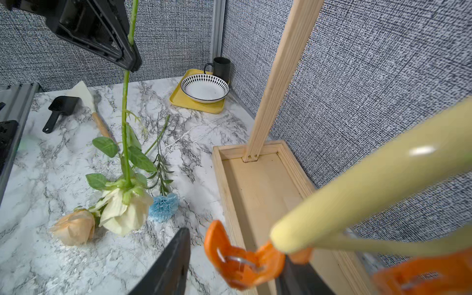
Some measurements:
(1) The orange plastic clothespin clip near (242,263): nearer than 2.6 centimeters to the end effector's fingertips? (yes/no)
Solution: Yes
